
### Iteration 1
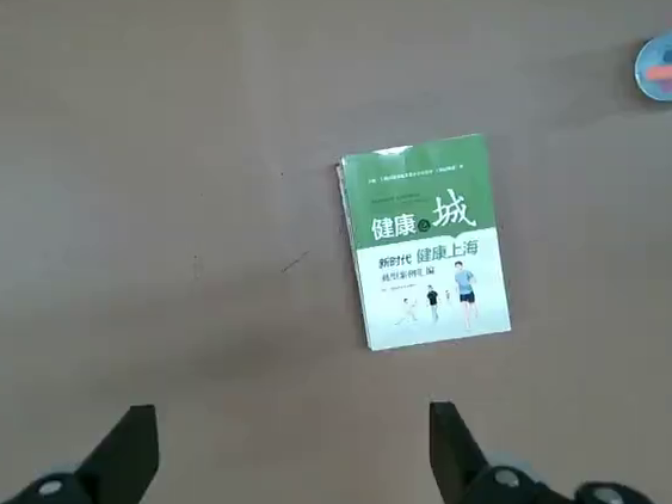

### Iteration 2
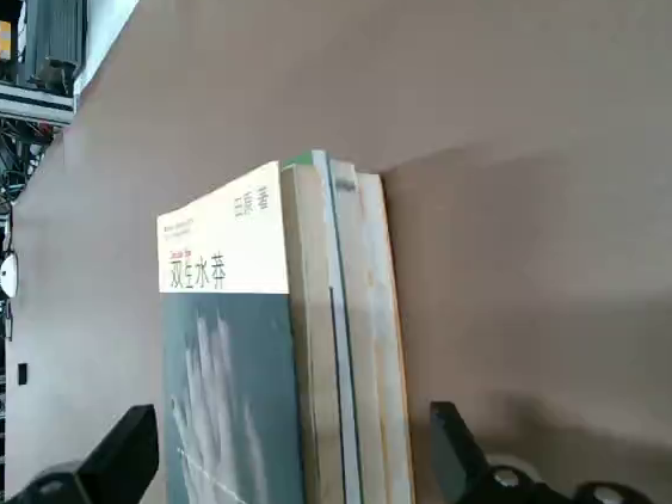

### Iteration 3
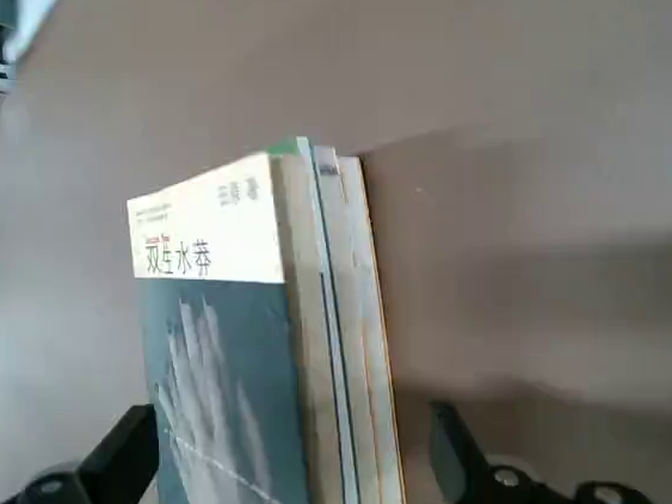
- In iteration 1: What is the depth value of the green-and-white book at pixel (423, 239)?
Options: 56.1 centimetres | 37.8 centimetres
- 56.1 centimetres
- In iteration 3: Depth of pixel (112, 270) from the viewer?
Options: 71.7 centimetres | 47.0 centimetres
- 47.0 centimetres
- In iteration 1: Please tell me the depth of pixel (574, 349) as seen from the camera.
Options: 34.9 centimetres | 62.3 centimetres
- 62.3 centimetres
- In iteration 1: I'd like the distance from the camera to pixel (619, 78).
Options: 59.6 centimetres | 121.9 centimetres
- 59.6 centimetres
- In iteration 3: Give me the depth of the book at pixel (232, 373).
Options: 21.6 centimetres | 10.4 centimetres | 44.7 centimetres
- 21.6 centimetres
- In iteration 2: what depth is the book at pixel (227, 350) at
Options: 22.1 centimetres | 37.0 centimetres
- 22.1 centimetres
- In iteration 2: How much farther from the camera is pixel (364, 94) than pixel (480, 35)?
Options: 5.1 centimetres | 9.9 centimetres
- 5.1 centimetres
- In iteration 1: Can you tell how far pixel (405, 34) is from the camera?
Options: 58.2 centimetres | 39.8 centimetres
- 58.2 centimetres
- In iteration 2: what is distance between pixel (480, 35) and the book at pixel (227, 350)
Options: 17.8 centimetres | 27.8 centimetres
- 17.8 centimetres
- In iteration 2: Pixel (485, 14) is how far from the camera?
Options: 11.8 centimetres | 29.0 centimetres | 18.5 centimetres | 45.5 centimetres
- 18.5 centimetres
